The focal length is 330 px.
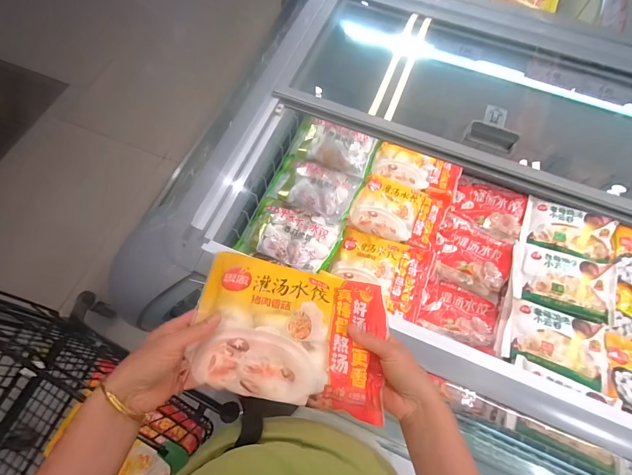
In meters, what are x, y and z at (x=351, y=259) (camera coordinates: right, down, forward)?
(0.088, 0.056, 0.822)

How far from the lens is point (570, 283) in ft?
2.694

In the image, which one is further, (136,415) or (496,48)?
(496,48)

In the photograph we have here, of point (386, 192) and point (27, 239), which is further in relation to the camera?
point (27, 239)

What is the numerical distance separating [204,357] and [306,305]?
0.132 meters

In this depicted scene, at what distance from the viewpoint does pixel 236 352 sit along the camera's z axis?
1.203 ft

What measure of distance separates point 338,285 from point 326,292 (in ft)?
0.096

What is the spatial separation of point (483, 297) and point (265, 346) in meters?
0.716

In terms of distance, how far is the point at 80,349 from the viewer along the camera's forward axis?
905mm

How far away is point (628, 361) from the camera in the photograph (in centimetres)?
78.8

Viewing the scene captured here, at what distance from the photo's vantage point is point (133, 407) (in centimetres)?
31.9

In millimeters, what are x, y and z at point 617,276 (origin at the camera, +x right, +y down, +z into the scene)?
(775, 99, 844)

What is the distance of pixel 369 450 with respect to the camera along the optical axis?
1.327 feet

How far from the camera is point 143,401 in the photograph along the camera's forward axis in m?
0.328

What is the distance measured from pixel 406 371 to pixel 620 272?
83.9 centimetres

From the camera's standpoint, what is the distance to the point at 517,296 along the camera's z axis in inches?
32.37

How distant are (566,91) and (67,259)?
1.839 metres

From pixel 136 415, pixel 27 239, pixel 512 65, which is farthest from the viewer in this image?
pixel 27 239

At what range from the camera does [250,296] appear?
0.413m

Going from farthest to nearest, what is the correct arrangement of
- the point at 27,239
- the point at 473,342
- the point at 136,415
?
1. the point at 27,239
2. the point at 473,342
3. the point at 136,415

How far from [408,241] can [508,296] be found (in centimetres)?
29.8

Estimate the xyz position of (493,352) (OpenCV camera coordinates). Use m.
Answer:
(0.430, 0.279, 0.797)

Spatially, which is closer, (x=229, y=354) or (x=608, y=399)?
(x=229, y=354)
